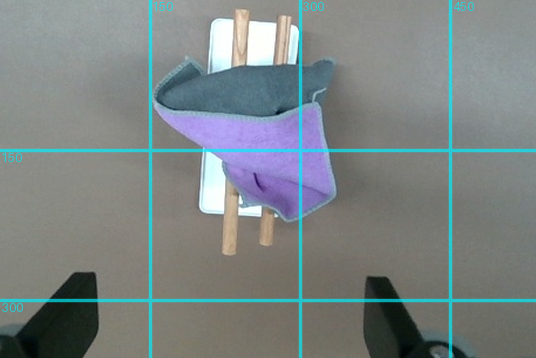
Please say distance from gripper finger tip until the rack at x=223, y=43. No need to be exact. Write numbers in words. Four hundred twenty-three millimetres
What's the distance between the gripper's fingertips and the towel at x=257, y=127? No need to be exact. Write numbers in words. Two hundred fifty-one millimetres
